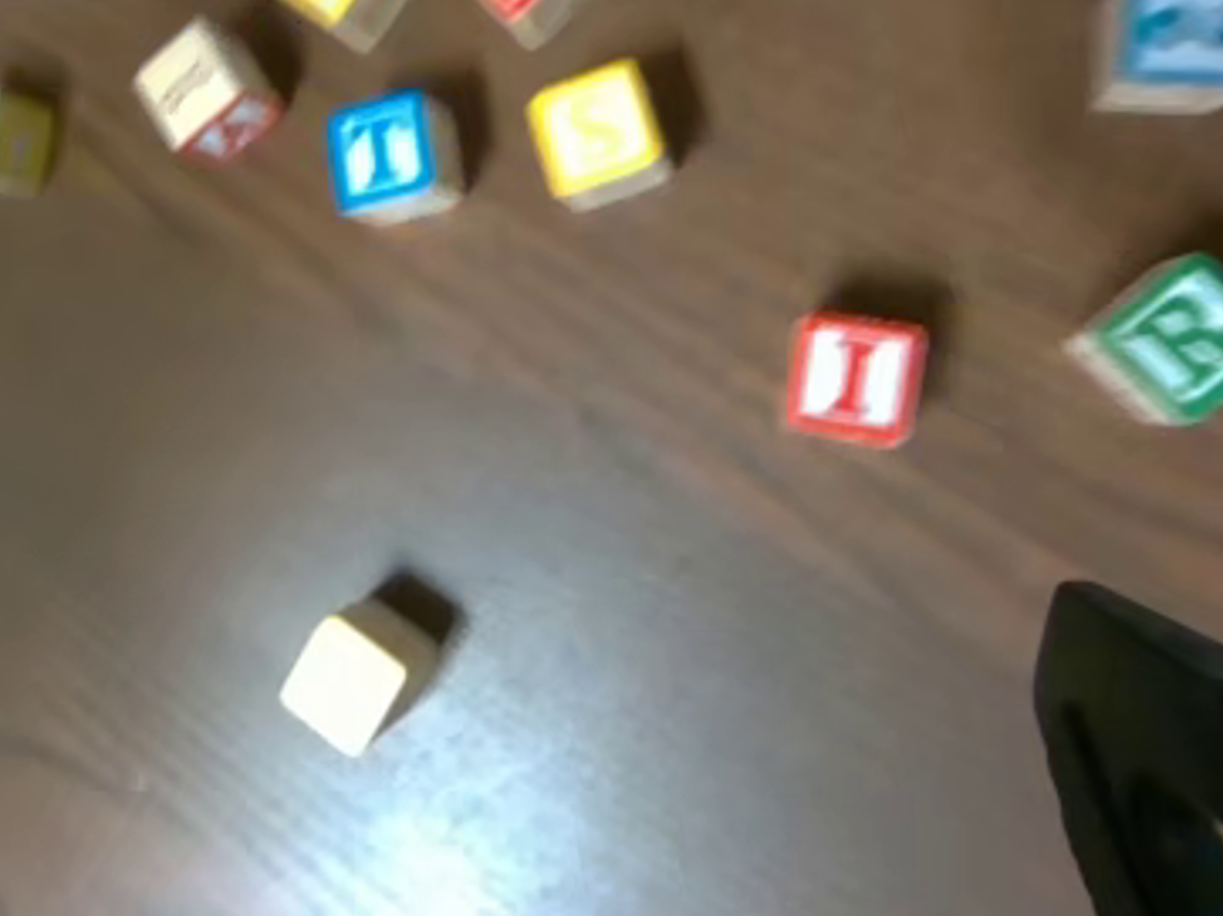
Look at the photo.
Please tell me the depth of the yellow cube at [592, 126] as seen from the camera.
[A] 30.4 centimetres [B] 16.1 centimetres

[A]

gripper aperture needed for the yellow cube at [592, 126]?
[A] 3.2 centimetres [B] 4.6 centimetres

[A]

